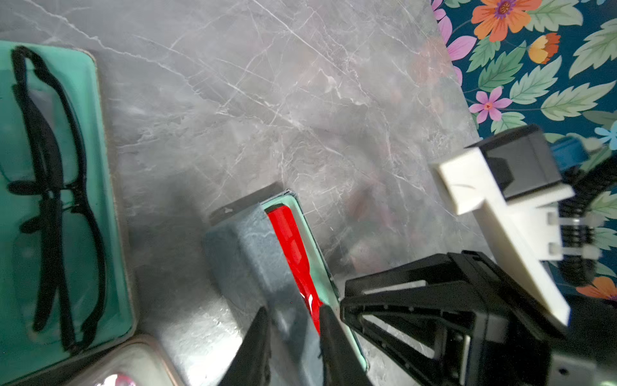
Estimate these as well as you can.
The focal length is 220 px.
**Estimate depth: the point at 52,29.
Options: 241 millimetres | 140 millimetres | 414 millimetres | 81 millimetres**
140 millimetres

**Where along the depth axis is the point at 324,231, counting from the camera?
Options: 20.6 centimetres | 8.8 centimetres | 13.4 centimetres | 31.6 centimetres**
20.6 centimetres

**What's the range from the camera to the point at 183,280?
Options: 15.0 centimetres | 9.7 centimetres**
15.0 centimetres

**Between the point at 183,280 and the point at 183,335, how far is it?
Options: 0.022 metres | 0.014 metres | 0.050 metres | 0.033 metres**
0.033 metres

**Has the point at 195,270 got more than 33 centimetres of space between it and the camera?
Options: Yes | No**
No

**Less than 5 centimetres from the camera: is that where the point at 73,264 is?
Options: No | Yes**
No

